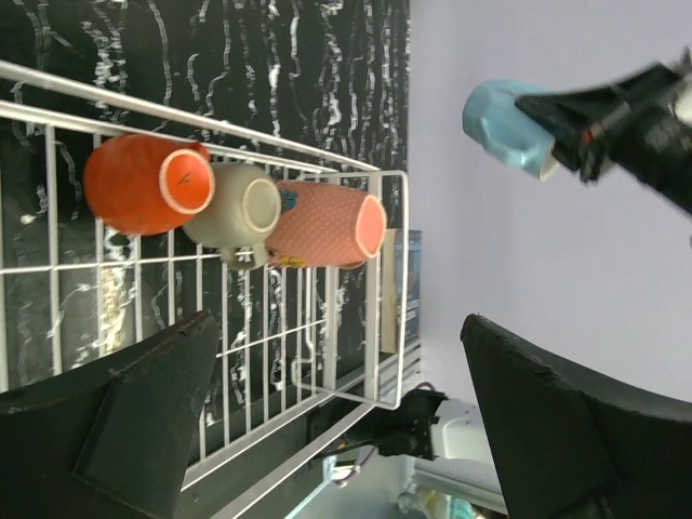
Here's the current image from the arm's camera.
Q: Planning a pinch grasp on the orange-red mug at [147, 183]: how wide is it? Reply in plain English.
A: I'd put it at 7.4 centimetres.
Q: Give me the range from the camera to the light blue mug at [508, 134]. Reply in plain English.
A: It's about 41.7 centimetres away.
